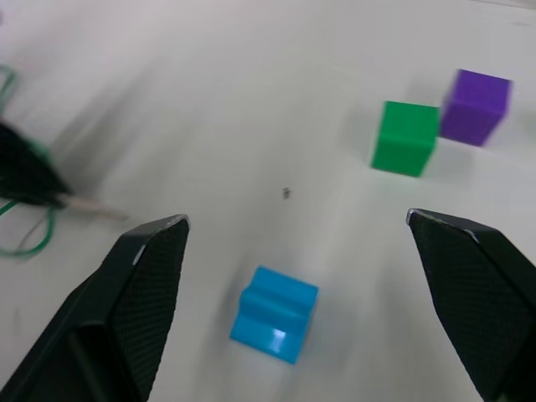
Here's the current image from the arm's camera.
Operator: How wide should I open the fingers to get around the bright blue block @ x=275, y=314? Reply in plain English.
Robot: The bright blue block @ x=275, y=314 measures 3.2 centimetres across.
Operator: Looking at the dark green block @ x=406, y=136, how wide is it? Reply in plain English.
Robot: The dark green block @ x=406, y=136 is approximately 3.0 centimetres in width.
Operator: What's the z-distance of the purple block @ x=476, y=105 from the camera? Reply in plain English.
Robot: Seen from the camera, the purple block @ x=476, y=105 lies at a depth of 18.0 centimetres.
Operator: Teleop here, how wide is the purple block @ x=476, y=105 so I can set the jaws? Reply in plain English.
Robot: From the image, the width of the purple block @ x=476, y=105 is estimated at 3.1 centimetres.
Operator: Checking: how far is the bright blue block @ x=275, y=314 from my camera right now? Reply in plain English.
Robot: Looking through the camera, the bright blue block @ x=275, y=314 is about 14.5 centimetres away.
Operator: what depth is the dark green block @ x=406, y=136 at
Reply in plain English.
Robot: The range from the camera to the dark green block @ x=406, y=136 is 17.2 centimetres.
